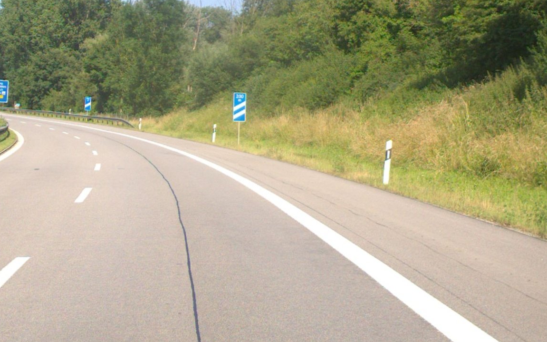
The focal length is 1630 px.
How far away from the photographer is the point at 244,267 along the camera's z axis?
16.6 m

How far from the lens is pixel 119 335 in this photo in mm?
11467

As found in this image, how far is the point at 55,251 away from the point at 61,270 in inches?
87.3

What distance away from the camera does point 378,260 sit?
57.7 feet

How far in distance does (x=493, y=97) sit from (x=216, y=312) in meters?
39.6

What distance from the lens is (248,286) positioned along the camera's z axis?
48.5 feet

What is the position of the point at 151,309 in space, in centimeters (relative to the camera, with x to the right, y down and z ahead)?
(-98, 111, 1312)

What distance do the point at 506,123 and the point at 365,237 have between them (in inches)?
1004

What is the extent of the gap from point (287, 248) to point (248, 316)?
6.32 meters

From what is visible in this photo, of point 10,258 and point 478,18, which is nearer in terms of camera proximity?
point 10,258

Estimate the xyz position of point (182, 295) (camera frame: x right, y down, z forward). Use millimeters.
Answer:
(-784, 1071, 14090)

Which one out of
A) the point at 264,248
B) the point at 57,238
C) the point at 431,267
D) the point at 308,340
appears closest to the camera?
the point at 308,340

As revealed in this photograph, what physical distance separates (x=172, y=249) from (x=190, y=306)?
553cm

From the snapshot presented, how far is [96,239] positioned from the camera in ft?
66.6

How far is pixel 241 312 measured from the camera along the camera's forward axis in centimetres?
1278

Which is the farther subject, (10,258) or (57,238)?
(57,238)

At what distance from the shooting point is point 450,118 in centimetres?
4939

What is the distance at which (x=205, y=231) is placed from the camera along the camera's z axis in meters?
21.5

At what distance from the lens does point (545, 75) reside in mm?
49307

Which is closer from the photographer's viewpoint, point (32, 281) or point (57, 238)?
point (32, 281)

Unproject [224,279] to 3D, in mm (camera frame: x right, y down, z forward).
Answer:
(-465, 1012, 15292)

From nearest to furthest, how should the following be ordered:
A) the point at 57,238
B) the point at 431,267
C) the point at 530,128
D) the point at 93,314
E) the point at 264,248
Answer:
1. the point at 93,314
2. the point at 431,267
3. the point at 264,248
4. the point at 57,238
5. the point at 530,128

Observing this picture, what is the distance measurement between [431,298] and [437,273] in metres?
2.29
